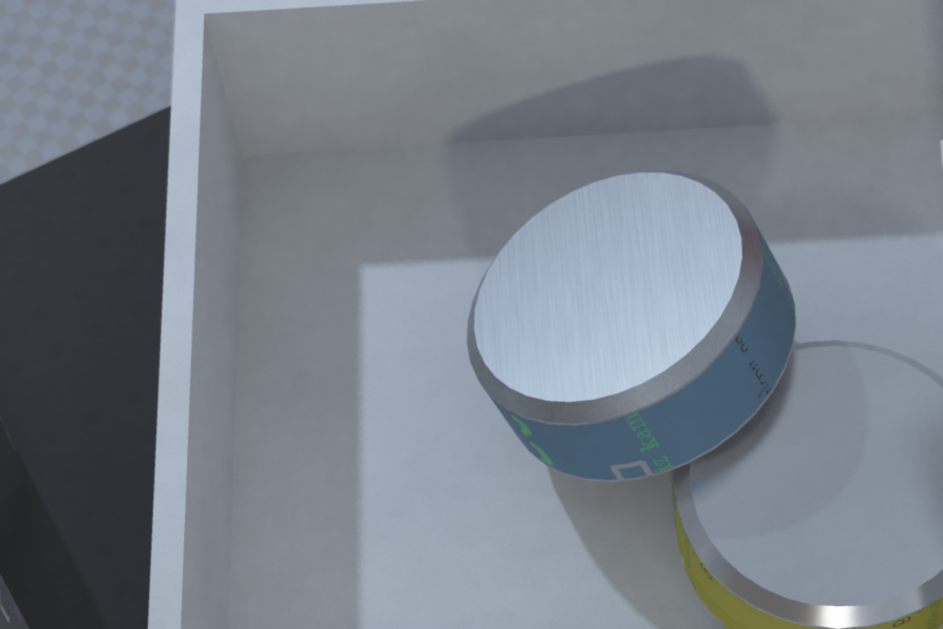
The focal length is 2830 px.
how wide the can at (632,325) is?
8.3 cm.

